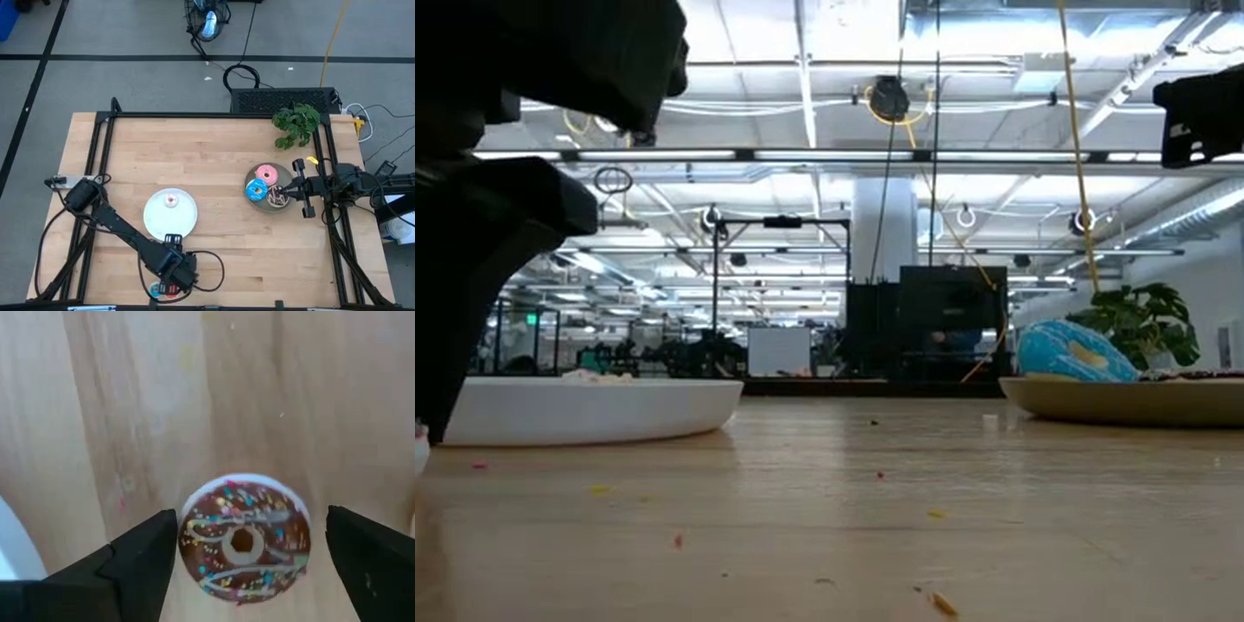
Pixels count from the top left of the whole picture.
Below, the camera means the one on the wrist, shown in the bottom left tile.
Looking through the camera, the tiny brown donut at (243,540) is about 9.7 centimetres away.
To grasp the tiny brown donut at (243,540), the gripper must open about 4.6 centimetres.
